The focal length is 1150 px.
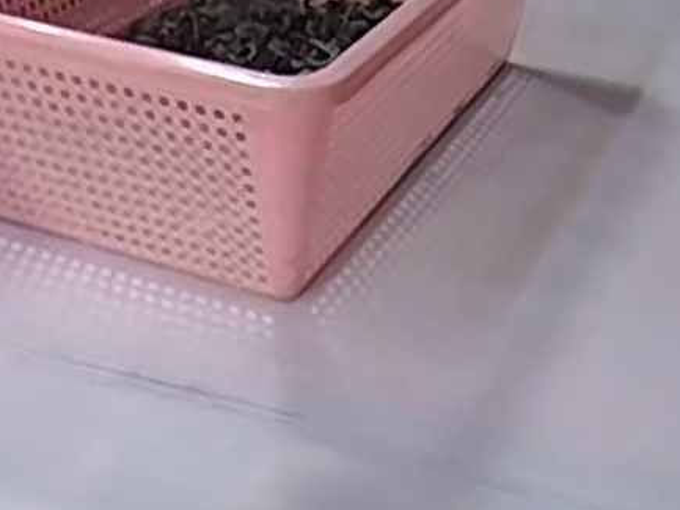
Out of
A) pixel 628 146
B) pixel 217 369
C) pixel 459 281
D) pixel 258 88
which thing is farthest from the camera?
pixel 628 146

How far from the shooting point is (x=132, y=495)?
430 mm

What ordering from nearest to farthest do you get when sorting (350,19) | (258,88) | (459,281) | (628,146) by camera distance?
(258,88) < (459,281) < (628,146) < (350,19)

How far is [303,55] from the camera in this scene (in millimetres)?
715

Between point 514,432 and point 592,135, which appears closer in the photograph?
point 514,432

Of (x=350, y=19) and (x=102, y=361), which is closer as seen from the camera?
(x=102, y=361)

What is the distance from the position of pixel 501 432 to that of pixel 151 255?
0.194m

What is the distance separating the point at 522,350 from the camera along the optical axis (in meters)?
0.514

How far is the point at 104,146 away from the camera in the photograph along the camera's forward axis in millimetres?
525

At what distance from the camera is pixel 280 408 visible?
18.72 inches

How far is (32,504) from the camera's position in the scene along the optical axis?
1.388ft

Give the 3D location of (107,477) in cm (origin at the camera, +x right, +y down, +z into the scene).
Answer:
(-8.7, 8.4, 43.6)

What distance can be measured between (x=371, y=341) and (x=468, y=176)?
163mm

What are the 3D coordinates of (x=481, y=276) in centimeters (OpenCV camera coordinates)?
(7.0, 1.1, 56.7)

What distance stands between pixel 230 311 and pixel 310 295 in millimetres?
39

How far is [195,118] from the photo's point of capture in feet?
1.586

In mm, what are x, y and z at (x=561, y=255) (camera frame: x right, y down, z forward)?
(113, 0, 581)

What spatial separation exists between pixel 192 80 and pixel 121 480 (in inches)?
6.26

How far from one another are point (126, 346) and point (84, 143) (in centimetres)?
9.6

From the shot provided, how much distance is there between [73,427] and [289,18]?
1.233ft

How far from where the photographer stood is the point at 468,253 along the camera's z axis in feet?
1.909

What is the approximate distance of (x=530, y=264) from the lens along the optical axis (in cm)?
57.5

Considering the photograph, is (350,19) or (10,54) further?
(350,19)
